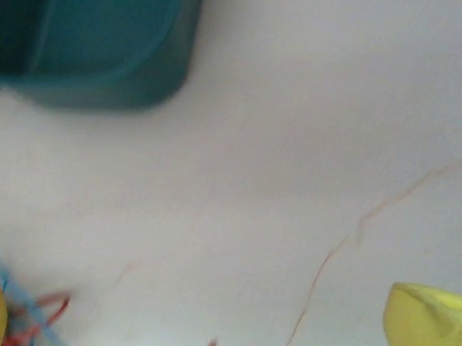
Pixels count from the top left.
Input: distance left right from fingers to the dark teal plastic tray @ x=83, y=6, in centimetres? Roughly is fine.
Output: Left by 9 centimetres
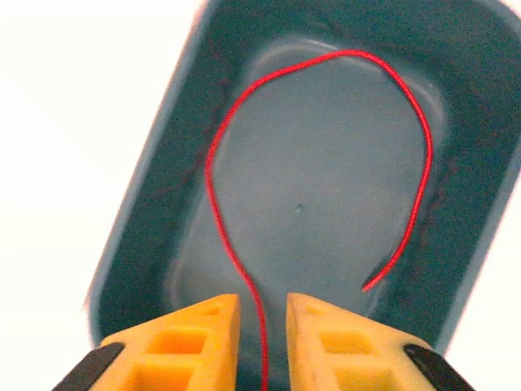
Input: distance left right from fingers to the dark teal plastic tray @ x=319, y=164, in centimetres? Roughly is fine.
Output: Right by 4 centimetres
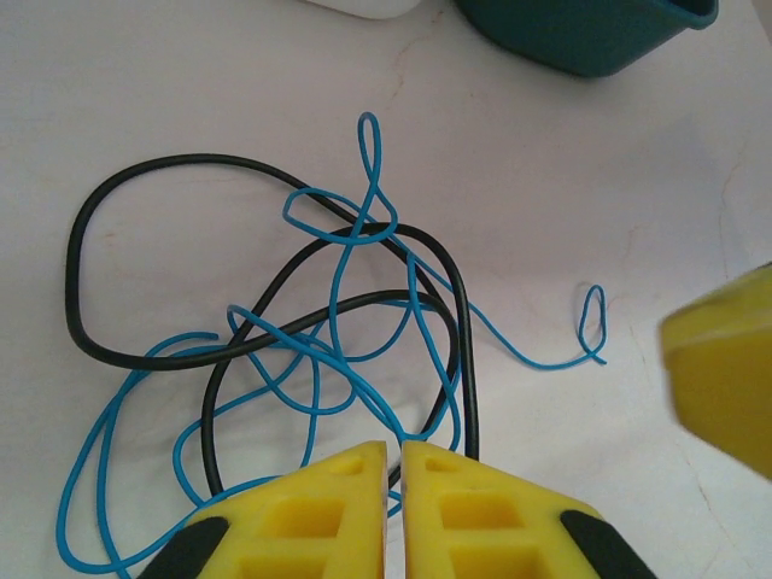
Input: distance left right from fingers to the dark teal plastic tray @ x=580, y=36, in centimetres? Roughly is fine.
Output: Right by 10 centimetres
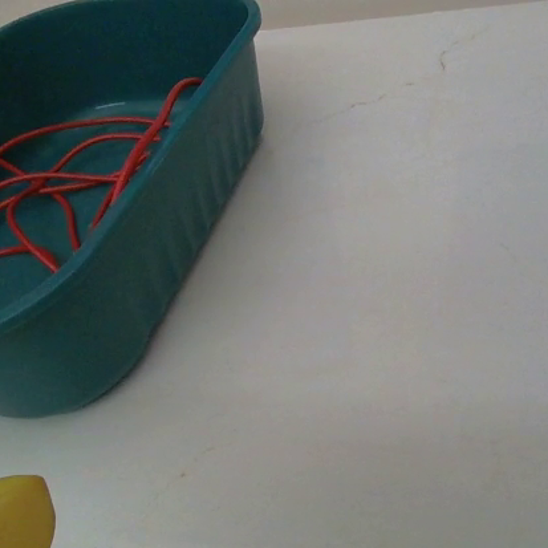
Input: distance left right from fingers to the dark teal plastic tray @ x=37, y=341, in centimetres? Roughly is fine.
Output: Left by 8 centimetres
